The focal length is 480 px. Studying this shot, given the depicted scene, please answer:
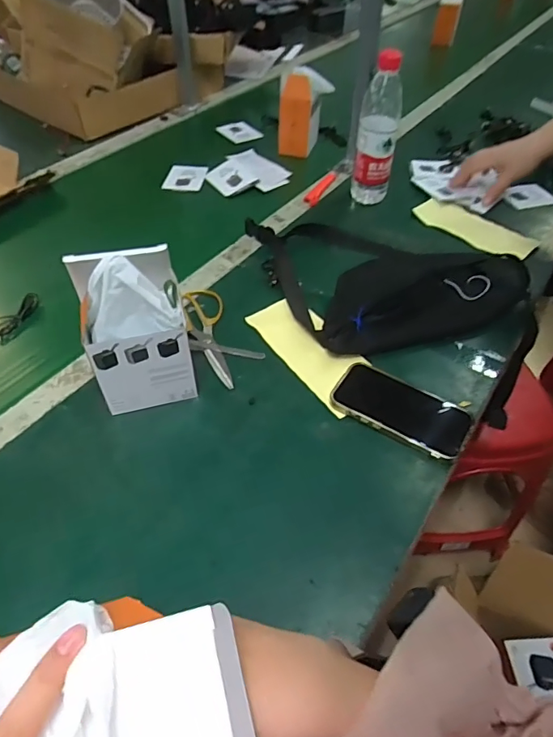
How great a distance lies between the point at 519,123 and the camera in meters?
1.036

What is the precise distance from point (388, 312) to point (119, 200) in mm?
538

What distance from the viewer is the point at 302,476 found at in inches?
18.37

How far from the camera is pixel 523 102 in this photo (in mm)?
1092

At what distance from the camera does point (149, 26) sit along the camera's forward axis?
972mm

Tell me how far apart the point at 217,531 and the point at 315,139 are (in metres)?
0.856

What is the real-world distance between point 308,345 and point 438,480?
0.729 ft

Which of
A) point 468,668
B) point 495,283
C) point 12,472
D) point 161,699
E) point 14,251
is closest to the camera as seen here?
point 161,699

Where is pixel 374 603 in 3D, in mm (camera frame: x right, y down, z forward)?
(82, 197, 402)

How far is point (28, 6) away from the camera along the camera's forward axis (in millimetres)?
876

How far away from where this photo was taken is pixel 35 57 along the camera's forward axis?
91.7 cm

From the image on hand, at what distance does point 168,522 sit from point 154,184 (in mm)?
665

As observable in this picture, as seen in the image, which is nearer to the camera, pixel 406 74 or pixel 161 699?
pixel 161 699

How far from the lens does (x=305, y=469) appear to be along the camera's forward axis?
47.4 centimetres

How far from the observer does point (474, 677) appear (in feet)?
0.915

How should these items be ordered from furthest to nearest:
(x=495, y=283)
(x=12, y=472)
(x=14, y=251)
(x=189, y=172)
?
(x=189, y=172) > (x=14, y=251) > (x=495, y=283) > (x=12, y=472)

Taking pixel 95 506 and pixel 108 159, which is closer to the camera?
pixel 95 506

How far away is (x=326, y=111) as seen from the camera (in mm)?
1068

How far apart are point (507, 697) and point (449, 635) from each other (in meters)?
0.054

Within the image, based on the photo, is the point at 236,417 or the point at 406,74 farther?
the point at 406,74

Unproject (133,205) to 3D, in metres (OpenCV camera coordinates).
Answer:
(-0.253, -0.287, 0.846)

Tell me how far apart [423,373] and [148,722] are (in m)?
0.477

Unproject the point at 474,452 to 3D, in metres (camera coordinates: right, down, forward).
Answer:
(0.346, 0.147, 0.838)
